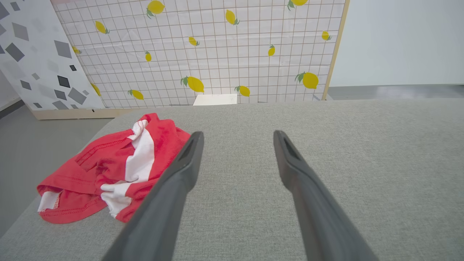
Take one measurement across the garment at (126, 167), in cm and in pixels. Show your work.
Physical size ≈ 20.8 cm
Edges: (57, 223), (177, 127)
Apparent size = √((177 − 57)² + (223 − 127)²) = 154 px
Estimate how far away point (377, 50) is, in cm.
96.1
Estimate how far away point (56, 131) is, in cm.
106.7
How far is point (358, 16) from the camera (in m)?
0.869
